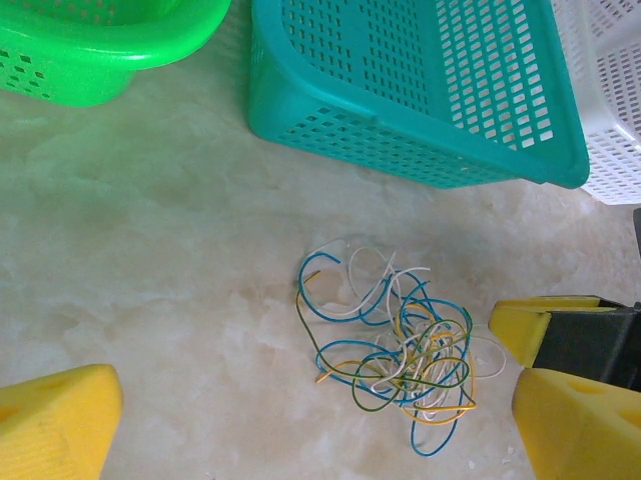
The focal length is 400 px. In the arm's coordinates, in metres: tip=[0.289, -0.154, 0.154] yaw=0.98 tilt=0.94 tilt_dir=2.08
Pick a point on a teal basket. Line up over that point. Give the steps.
Teal basket: pixel (442, 94)
Spot straight below the gripper: (175, 385)
Error right in the image ~ 0.212 m
Error up in the image ~ 0.266 m
Image right, in the arm's axes = (cos(yaw), sin(yaw)) = (cos(0.98), sin(0.98)) = (0.557, 0.830)
Image up, in the arm's axes = (-sin(yaw), cos(yaw)) = (-0.830, 0.557)
Move = error right * image right + error up * image up = 0.212 * (0.557, 0.830) + 0.266 * (-0.830, 0.557) = (-0.103, 0.324) m
New position = tip + move = (0.289, -0.154) + (-0.103, 0.324) = (0.186, 0.170) m
Length of the move = sqrt((-0.103)**2 + 0.324**2) = 0.340 m
Lined up to begin with (within 0.02 m)? 0.340 >= 0.02, so no
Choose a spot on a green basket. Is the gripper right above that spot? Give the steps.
Green basket: pixel (70, 52)
Spot straight below the gripper: (175, 385)
Error right in the image ~ -0.071 m
Error up in the image ~ 0.105 m
Image right, in the arm's axes = (cos(yaw), sin(yaw)) = (cos(0.98), sin(0.98)) = (0.557, 0.830)
Image up, in the arm's axes = (-sin(yaw), cos(yaw)) = (-0.830, 0.557)
Move = error right * image right + error up * image up = -0.071 * (0.557, 0.830) + 0.105 * (-0.830, 0.557) = (-0.127, 0.000) m
New position = tip + move = (0.289, -0.154) + (-0.127, 0.000) = (0.162, -0.154) m
Length of the move = sqrt((-0.127)**2 + 0.000**2) = 0.127 m
Lined up (within 0.02 m)? 0.127 >= 0.02, so no
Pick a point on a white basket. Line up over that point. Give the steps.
White basket: pixel (584, 27)
Spot straight below the gripper: (175, 385)
Error right in the image ~ 0.289 m
Error up in the image ~ 0.302 m
Image right, in the arm's axes = (cos(yaw), sin(yaw)) = (cos(0.98), sin(0.98)) = (0.557, 0.830)
Image up, in the arm's axes = (-sin(yaw), cos(yaw)) = (-0.830, 0.557)
Move = error right * image right + error up * image up = 0.289 * (0.557, 0.830) + 0.302 * (-0.830, 0.557) = (-0.090, 0.408) m
New position = tip + move = (0.289, -0.154) + (-0.090, 0.408) = (0.199, 0.254) m
Length of the move = sqrt((-0.090)**2 + 0.408**2) = 0.418 m
Lined up to begin with (within 0.02 m)? 0.418 >= 0.02, so no
